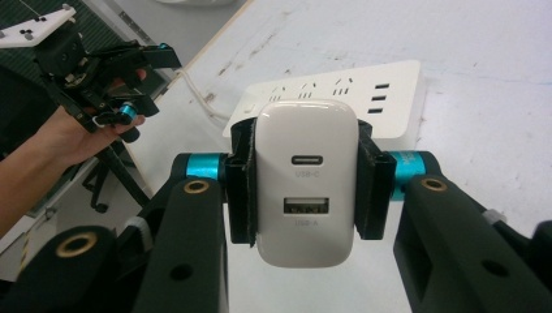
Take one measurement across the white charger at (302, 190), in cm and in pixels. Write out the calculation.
True size ≈ 5.8 cm
Edge pixels: (298, 268), (307, 102)
Apparent size = sqrt((307 - 298)^2 + (268 - 102)^2) = 166 px
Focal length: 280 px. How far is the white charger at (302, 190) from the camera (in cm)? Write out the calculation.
Depth = focal length * true size / apparent size = 280 * 5.8 / 166 = 9.8 cm
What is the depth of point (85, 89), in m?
0.291
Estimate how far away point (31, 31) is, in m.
0.270
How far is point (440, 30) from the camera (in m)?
0.294
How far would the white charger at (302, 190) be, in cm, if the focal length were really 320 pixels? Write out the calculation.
Depth = focal length * true size / apparent size = 320 * 5.8 / 166 = 11.2 cm
